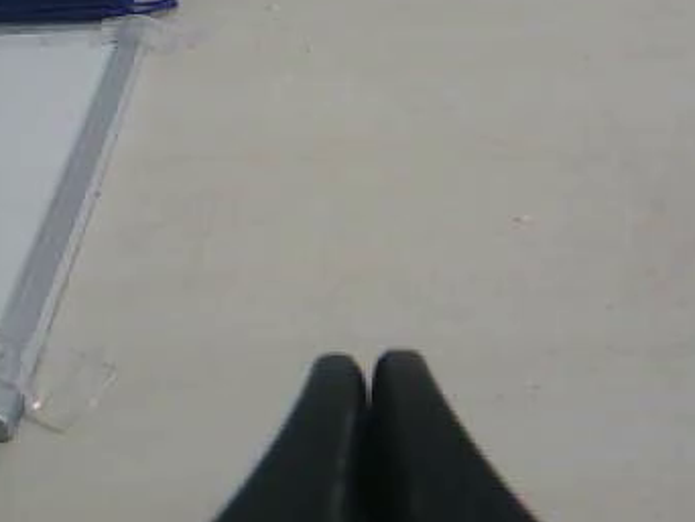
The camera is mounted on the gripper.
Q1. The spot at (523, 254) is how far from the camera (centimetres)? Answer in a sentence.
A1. The estimated depth of the spot at (523, 254) from the camera is 40.4 cm.

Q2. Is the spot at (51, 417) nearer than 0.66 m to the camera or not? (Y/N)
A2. Y

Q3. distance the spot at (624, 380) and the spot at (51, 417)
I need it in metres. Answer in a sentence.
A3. The straight-line distance between the spot at (624, 380) and the spot at (51, 417) is 0.198 m.

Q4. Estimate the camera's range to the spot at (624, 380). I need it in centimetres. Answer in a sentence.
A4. The estimated depth of the spot at (624, 380) from the camera is 35.0 cm.

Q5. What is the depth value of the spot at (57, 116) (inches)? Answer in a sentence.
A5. Along the camera's viewing axis, the spot at (57, 116) is 19.9 in out.

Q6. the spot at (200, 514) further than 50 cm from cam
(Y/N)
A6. N

